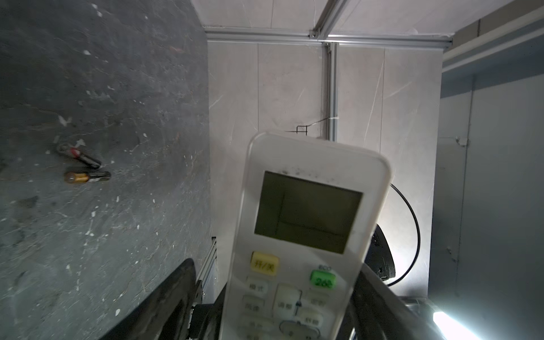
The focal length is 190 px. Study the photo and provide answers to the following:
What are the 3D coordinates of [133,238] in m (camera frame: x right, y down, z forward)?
(-0.200, 0.104, 0.274)

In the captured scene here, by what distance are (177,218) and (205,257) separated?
28.7 cm

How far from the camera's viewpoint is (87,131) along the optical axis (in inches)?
7.95

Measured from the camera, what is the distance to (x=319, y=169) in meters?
0.07

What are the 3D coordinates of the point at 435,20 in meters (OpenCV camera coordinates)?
(0.564, -0.454, 0.654)

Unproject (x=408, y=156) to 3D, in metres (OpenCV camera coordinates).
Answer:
(0.585, -0.021, 0.813)

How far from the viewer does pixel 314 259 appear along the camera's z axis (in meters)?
0.08

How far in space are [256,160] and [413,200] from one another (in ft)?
3.26

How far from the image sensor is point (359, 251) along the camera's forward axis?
0.244 ft

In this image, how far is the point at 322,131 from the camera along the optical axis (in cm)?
77.8

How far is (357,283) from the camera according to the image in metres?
0.08

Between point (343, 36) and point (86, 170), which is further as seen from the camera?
point (343, 36)

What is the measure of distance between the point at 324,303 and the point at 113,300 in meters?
0.29

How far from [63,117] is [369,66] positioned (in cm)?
89.8

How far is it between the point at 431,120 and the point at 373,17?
1.562ft

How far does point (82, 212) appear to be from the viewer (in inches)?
7.76

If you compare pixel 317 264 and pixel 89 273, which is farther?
pixel 89 273

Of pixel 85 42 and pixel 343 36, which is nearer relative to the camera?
pixel 85 42

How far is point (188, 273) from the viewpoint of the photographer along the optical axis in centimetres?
8.9

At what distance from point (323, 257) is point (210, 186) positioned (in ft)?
2.19

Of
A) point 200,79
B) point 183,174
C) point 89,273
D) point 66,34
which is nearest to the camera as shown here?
point 66,34

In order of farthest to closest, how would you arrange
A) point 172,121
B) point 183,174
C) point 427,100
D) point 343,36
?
1. point 427,100
2. point 343,36
3. point 183,174
4. point 172,121

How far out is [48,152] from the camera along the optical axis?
165 millimetres
